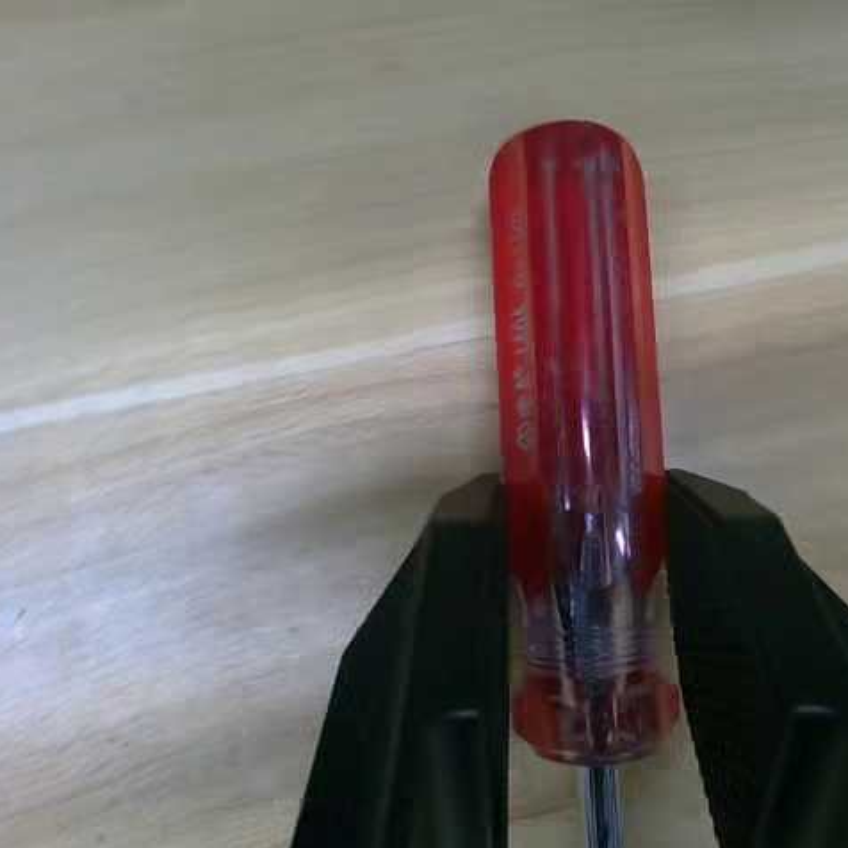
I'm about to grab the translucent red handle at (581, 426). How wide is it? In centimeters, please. 2.1
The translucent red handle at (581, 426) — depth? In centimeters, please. 9.2
